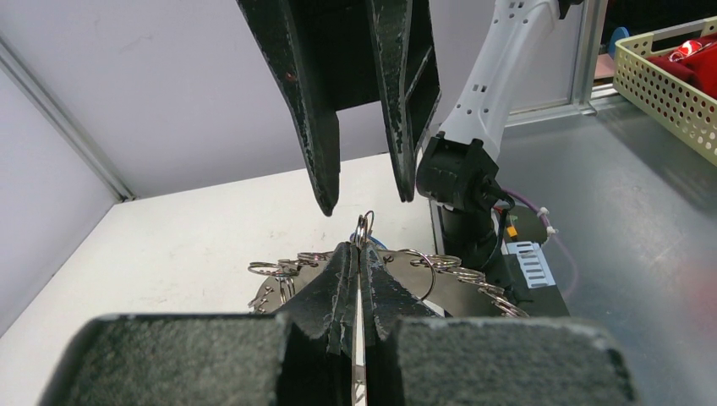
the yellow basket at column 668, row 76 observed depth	20.4 inches
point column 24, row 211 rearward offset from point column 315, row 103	19.4 inches
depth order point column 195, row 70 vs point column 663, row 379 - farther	Point column 195, row 70
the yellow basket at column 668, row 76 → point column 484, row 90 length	13.1 inches
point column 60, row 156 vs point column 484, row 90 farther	Point column 60, row 156
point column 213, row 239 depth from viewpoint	24.7 inches
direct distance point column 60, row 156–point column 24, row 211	5.3 inches
